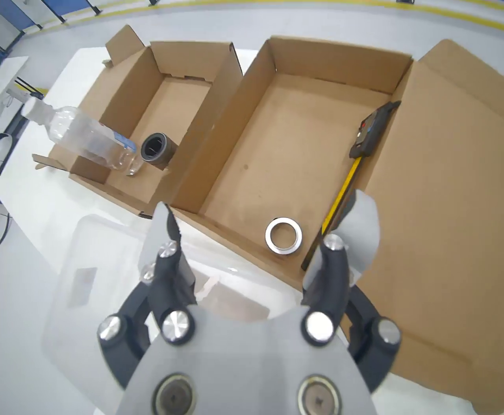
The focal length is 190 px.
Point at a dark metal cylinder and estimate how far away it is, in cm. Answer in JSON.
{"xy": [151, 150], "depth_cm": 29.9}
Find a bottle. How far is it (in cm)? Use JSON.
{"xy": [71, 129], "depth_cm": 24.7}
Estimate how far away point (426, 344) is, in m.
0.17
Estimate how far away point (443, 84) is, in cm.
21.0
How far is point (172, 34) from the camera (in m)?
1.91
